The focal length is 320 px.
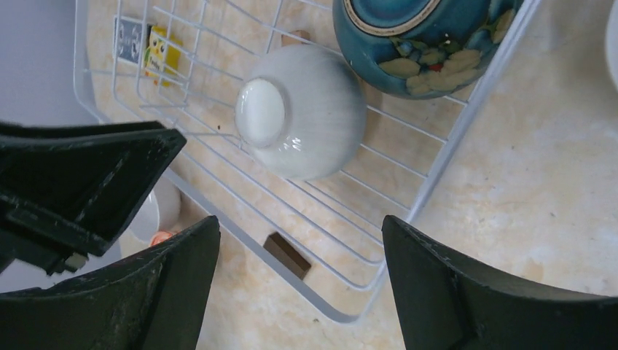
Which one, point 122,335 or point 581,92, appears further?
point 581,92

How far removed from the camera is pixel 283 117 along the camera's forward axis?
0.225m

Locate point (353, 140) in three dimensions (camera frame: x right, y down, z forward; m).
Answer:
(0.035, -0.029, 0.250)

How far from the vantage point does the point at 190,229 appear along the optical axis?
0.392 feet

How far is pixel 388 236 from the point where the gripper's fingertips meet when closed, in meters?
0.041

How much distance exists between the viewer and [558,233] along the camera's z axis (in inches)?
8.65

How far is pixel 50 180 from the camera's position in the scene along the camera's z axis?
158mm

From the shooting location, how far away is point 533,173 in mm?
223

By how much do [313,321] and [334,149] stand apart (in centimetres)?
22.3

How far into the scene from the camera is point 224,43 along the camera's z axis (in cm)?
37.6

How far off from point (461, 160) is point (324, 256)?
0.559ft

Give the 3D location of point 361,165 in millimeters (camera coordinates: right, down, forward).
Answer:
(50, -11, 299)

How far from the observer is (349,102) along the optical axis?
0.782 feet

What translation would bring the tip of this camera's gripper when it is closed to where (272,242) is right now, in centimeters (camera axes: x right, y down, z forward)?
(-3.9, 5.4, 21.3)

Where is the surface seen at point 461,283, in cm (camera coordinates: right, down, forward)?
(3.6, 2.5, 7.4)

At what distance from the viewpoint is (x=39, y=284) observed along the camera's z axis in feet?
1.876

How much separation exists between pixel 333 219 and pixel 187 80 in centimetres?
27.1

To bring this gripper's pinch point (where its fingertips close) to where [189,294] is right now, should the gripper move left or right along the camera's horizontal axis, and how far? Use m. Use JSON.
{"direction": "left", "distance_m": 0.037}

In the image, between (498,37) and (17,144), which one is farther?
(498,37)

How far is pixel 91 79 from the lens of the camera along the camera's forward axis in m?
0.600

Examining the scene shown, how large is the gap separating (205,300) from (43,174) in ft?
0.356

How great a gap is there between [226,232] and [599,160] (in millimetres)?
387

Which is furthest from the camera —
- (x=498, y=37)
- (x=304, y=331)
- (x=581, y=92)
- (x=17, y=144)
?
(x=304, y=331)

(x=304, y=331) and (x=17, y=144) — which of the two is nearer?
(x=17, y=144)

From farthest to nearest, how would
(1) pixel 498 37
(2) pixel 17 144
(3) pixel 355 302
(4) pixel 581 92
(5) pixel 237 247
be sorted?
1. (5) pixel 237 247
2. (3) pixel 355 302
3. (4) pixel 581 92
4. (1) pixel 498 37
5. (2) pixel 17 144

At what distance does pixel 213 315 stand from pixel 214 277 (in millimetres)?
66

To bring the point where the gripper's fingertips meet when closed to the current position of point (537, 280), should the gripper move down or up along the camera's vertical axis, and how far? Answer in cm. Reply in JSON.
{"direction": "down", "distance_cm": 5.6}
